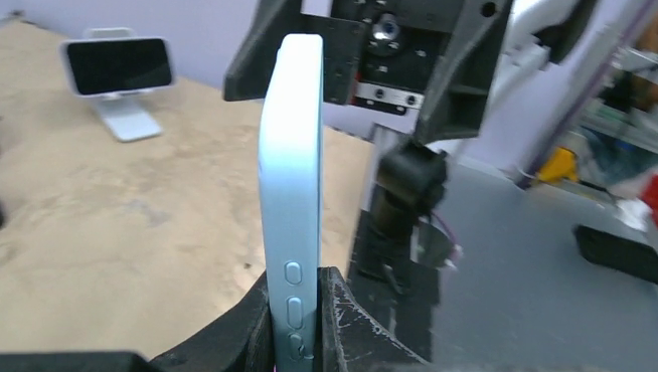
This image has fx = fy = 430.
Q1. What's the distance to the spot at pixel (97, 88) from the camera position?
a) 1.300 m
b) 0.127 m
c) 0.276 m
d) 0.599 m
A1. d) 0.599 m

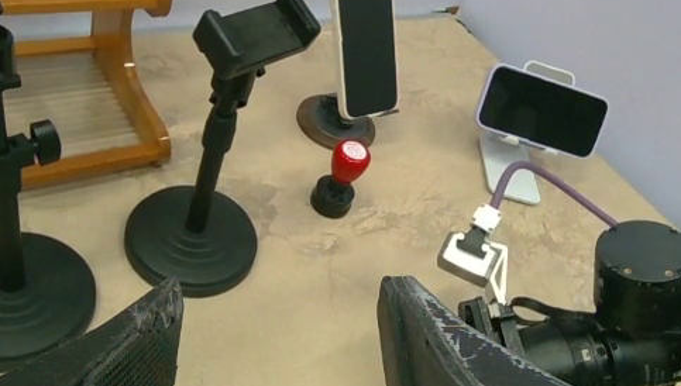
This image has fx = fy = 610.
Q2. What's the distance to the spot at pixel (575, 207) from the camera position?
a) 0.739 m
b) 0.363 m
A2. a) 0.739 m

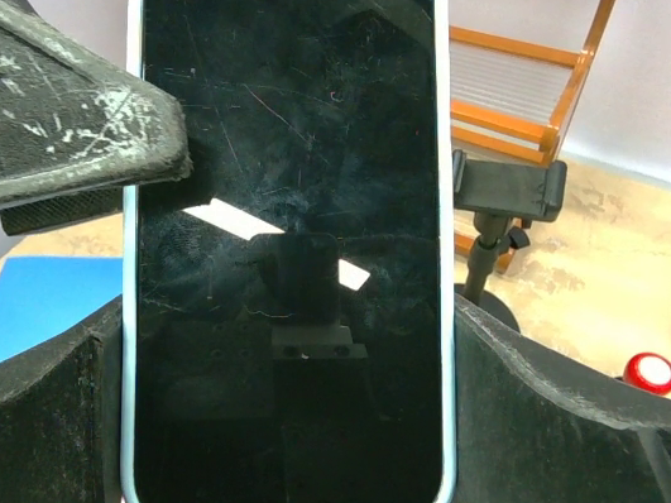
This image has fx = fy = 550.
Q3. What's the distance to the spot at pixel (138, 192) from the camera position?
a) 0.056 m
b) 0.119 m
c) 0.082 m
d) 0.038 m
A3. b) 0.119 m

